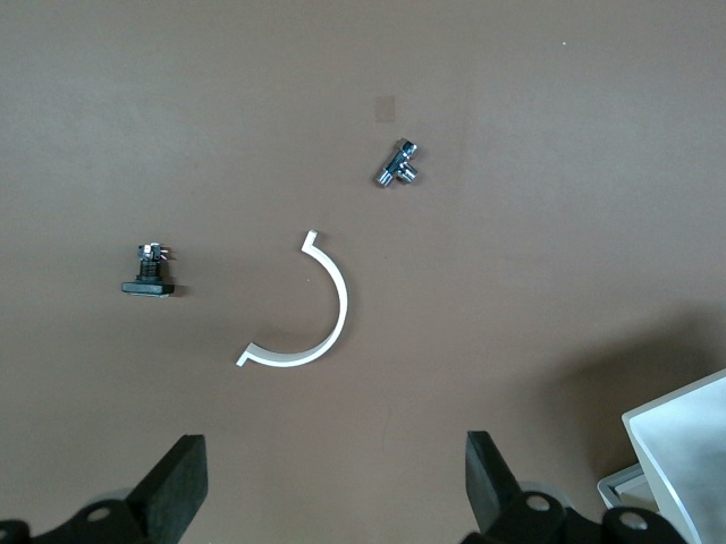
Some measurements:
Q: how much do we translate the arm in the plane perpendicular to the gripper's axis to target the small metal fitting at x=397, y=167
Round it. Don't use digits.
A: Right: five centimetres; up: sixteen centimetres
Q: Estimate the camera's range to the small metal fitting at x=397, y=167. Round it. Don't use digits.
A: Fifty-one centimetres
